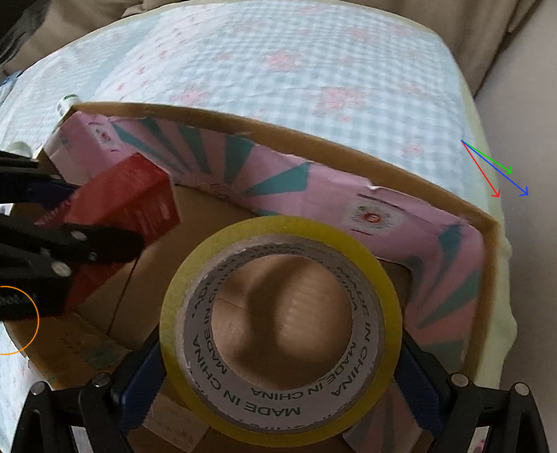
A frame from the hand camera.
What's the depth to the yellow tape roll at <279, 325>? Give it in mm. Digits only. 168
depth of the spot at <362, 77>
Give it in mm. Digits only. 256
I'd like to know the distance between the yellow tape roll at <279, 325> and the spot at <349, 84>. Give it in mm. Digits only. 257
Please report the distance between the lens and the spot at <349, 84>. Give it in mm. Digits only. 252
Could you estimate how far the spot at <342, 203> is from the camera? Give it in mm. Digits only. 131
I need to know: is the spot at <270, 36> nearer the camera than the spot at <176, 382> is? no
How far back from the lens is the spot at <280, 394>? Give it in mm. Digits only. 98
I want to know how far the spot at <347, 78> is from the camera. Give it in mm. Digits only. 256
